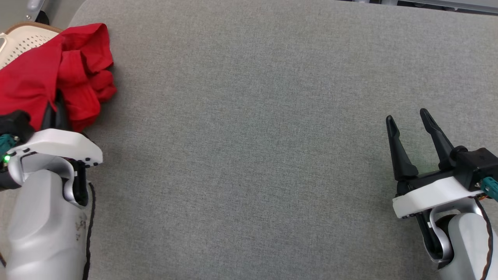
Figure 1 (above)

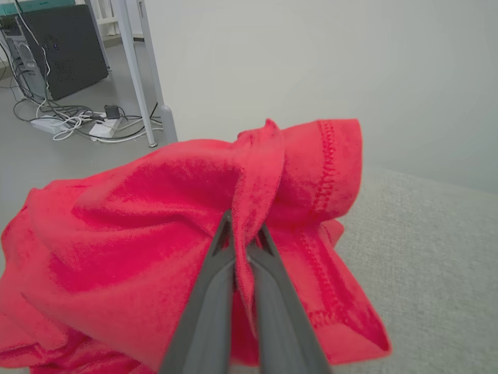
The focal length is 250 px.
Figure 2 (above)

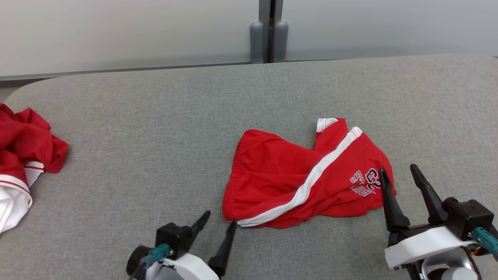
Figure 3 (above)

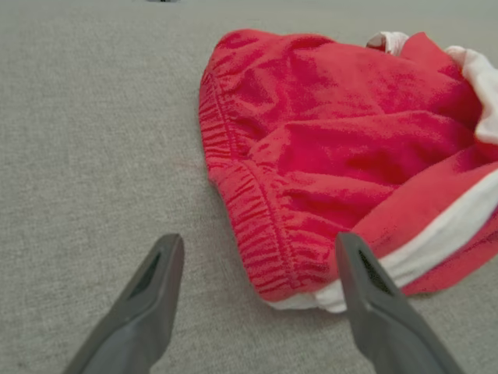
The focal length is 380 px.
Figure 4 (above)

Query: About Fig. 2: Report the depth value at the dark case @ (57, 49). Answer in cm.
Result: 142 cm.
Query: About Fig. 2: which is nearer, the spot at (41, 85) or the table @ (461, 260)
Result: The table @ (461, 260).
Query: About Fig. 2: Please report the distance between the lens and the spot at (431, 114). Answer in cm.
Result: 51 cm.
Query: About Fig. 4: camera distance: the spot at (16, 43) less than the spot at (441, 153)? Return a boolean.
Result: False
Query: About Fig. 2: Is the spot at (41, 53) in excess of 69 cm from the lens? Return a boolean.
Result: True
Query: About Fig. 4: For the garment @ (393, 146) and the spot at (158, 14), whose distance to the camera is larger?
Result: The spot at (158, 14).
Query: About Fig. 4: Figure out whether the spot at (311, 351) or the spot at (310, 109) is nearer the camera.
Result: The spot at (311, 351).
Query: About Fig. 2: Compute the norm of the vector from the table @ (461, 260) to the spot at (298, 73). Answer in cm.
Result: 50 cm.
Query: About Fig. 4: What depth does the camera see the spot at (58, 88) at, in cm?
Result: 22 cm.
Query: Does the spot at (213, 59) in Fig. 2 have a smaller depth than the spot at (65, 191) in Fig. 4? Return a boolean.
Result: False
